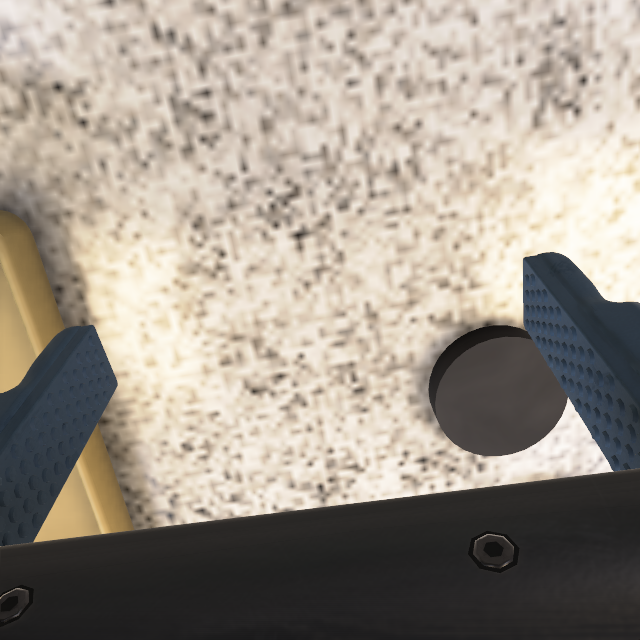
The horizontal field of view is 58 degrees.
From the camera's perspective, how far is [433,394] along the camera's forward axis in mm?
261

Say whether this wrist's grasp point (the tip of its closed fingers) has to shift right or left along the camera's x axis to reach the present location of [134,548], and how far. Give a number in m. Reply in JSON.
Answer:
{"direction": "left", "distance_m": 0.018}

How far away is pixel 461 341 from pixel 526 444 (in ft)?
0.192

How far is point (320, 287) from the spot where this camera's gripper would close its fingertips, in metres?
0.100

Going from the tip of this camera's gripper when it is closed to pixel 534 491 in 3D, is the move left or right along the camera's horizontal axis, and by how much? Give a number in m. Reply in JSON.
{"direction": "right", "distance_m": 0.026}

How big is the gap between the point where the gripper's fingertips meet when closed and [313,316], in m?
0.103

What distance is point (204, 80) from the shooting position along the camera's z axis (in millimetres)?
221

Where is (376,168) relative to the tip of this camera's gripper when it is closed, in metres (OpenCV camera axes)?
(0.026, -0.063, 0.082)

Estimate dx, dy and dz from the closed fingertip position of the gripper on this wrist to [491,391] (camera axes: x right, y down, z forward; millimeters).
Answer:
(79, 31, 104)

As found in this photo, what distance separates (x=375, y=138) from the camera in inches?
9.08

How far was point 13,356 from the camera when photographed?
0.828 feet

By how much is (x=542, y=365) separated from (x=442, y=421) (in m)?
0.050

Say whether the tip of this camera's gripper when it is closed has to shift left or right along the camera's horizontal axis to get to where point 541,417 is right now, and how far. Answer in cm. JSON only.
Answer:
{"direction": "right", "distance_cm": 10.4}

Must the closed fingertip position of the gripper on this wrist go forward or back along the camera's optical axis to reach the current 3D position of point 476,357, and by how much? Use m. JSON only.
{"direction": "forward", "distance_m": 0.098}

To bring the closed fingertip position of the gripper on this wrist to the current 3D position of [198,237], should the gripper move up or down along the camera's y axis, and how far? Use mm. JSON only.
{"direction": "up", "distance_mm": 36}

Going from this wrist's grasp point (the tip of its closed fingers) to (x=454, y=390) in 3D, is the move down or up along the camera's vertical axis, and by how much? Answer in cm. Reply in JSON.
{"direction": "down", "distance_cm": 3.0}

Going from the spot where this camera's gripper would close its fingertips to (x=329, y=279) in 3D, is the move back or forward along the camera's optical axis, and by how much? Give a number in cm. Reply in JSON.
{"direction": "forward", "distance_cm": 9.7}

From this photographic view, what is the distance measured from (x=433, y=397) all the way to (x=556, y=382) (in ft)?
0.178

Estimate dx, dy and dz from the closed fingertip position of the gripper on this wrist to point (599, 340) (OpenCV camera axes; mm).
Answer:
(55, 3, -46)

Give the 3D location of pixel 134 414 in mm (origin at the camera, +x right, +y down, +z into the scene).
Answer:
(-86, 44, 269)
